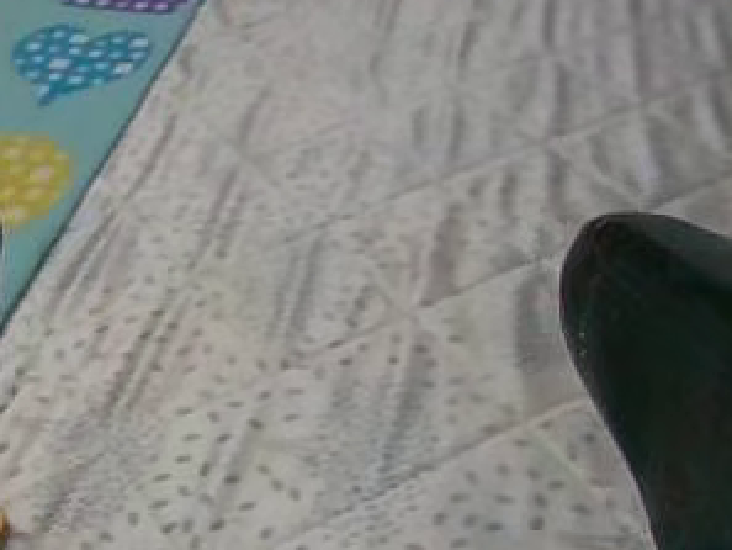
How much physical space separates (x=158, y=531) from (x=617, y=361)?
1.460 ft

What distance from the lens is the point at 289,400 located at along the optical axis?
0.57m

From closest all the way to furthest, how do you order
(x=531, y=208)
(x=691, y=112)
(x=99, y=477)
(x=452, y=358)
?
1. (x=99, y=477)
2. (x=452, y=358)
3. (x=531, y=208)
4. (x=691, y=112)

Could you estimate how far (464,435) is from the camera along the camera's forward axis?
562mm

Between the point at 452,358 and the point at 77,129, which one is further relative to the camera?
the point at 77,129

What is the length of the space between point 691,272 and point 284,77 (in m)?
0.75

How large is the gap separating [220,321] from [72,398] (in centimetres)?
10.2

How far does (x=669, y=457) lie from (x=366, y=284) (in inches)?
21.75

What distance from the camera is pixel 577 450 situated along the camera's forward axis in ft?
1.83

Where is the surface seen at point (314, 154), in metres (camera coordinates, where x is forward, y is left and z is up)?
(0.744, 0.039, 0.089)

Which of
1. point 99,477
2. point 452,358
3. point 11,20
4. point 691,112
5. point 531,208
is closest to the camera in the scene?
point 99,477

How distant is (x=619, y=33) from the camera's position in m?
0.88

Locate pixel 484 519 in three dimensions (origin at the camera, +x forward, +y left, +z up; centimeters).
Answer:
(52.4, -5.7, -12.0)

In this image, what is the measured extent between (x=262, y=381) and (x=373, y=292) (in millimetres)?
98

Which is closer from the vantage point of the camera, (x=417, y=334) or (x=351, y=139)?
(x=417, y=334)

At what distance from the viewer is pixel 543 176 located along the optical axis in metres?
0.73

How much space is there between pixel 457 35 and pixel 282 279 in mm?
336

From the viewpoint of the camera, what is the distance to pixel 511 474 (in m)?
0.55

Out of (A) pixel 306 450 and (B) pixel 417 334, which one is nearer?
(A) pixel 306 450

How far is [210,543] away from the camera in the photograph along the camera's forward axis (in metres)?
0.51

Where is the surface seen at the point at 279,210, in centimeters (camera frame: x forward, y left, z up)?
(69.5, 6.0, 4.4)

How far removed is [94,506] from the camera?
1.700ft

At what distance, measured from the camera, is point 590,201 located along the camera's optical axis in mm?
711
